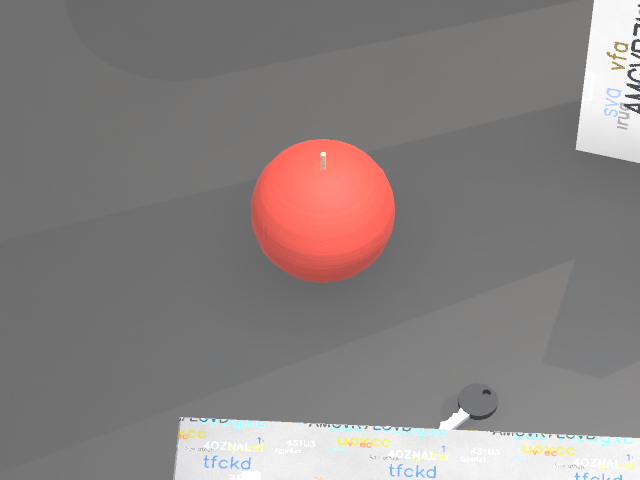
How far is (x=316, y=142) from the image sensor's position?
1251 mm

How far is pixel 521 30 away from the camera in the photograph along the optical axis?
137.6 cm

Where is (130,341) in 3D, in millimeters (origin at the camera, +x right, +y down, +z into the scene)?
(-90, 48, 1250)

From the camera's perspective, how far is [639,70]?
4.159ft

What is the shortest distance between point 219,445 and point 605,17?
286 mm

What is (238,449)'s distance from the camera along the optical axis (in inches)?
44.50

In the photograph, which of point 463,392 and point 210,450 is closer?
point 210,450

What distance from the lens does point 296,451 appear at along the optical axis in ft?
3.71

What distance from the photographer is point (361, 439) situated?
1.13 meters

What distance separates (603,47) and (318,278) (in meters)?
0.18

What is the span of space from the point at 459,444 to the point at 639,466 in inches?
3.04

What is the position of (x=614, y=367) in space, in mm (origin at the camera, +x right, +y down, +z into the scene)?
(138, 60, 1242)

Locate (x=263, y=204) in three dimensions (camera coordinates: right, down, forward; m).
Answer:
(-0.027, -0.017, 1.240)

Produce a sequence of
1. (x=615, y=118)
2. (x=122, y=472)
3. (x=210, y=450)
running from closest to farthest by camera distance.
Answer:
(x=210, y=450)
(x=122, y=472)
(x=615, y=118)

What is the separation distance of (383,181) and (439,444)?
164 millimetres

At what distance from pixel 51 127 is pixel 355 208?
0.619 feet

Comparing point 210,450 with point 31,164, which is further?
point 31,164

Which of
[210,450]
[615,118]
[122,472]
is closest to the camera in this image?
[210,450]

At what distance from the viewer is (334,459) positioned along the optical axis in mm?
1127

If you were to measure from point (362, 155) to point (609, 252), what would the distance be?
0.13 metres

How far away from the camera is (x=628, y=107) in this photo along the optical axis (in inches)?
50.78

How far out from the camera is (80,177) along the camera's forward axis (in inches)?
51.68
